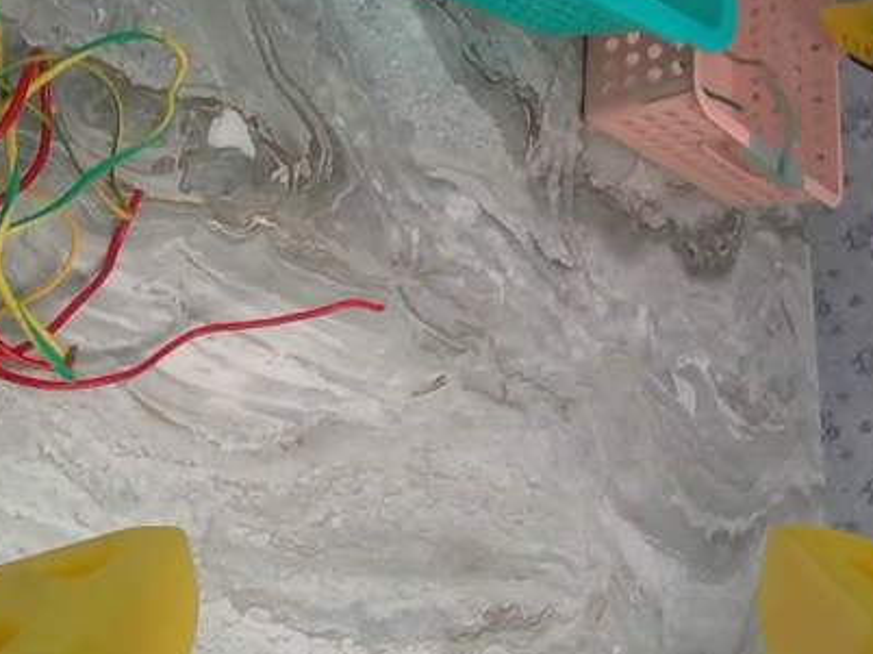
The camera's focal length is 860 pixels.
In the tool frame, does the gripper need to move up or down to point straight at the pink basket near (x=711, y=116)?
In the gripper frame, the vertical direction toward the pink basket near (x=711, y=116) is down.
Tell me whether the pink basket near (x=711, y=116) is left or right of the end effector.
With respect to the fingers, the pink basket near (x=711, y=116) is located on the right.
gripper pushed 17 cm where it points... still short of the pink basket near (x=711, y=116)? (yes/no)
yes
